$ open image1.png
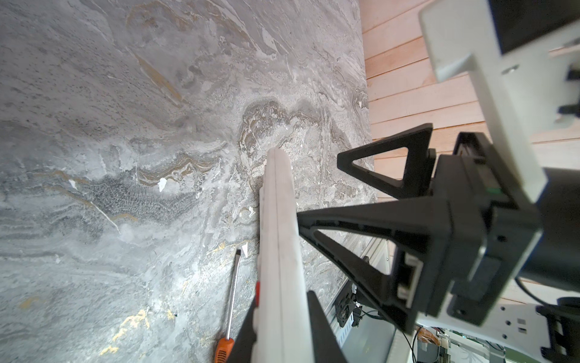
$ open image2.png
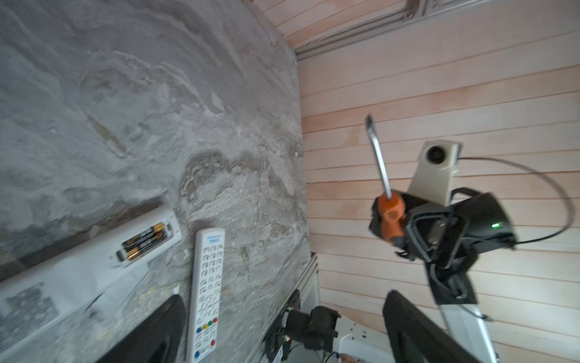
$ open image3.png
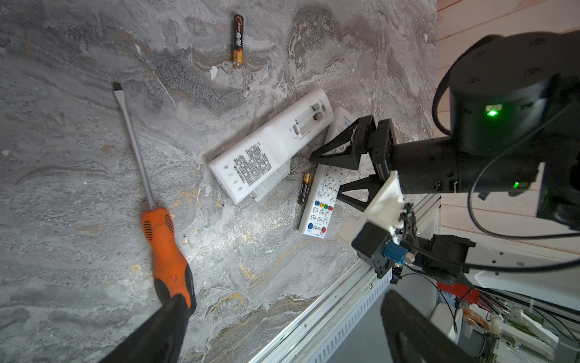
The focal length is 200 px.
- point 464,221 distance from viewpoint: 66.1 cm.
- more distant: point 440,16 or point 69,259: Point 440,16.
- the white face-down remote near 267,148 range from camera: 22.9 cm.
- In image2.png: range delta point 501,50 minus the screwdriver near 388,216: 31.3 cm.
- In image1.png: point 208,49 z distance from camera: 23.8 cm.
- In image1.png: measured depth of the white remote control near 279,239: 8.9 cm.
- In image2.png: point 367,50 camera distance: 66.5 cm.
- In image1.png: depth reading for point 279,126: 32.7 cm.
